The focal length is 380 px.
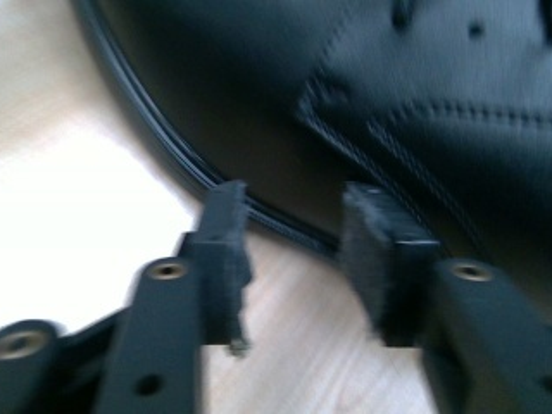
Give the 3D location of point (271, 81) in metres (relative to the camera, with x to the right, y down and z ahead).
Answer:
(-0.001, -0.035, 0.105)

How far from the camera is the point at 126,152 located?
0.462ft

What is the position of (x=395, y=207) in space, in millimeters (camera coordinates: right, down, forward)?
(27, 0, 85)

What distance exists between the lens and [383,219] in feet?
0.262

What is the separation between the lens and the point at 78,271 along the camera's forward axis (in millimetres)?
122

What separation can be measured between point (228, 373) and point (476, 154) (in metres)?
0.101

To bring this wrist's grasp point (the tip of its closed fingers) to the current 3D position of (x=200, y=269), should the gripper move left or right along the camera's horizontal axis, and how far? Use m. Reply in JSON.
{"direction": "left", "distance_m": 0.019}

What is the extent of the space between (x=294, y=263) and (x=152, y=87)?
84mm

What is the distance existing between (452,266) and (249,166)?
0.072 m

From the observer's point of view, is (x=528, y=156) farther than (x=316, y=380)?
No

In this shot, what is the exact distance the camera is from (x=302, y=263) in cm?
15.0

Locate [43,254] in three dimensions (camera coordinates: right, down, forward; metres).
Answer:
(-0.077, 0.016, 0.120)

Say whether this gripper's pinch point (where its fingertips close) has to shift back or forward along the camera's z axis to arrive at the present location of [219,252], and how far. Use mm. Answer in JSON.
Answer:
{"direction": "back", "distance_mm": 38}

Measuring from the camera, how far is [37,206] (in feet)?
0.407

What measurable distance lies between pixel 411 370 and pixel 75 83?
0.175 meters

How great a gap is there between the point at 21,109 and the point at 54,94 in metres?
0.013

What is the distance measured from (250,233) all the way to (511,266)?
87mm

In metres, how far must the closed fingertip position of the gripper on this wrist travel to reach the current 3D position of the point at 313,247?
0.021

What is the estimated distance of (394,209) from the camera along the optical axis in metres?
0.085

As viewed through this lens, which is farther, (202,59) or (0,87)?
(0,87)

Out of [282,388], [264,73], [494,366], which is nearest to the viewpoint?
[494,366]

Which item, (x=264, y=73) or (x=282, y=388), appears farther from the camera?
(x=282, y=388)

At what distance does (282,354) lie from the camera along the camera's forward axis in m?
0.135

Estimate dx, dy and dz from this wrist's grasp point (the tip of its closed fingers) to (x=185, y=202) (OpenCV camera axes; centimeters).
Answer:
(-3.9, -0.4, 3.0)

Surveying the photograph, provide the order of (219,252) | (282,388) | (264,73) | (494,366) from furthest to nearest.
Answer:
1. (282,388)
2. (264,73)
3. (219,252)
4. (494,366)

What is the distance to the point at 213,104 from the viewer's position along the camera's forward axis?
117 mm

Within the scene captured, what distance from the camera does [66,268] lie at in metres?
0.121
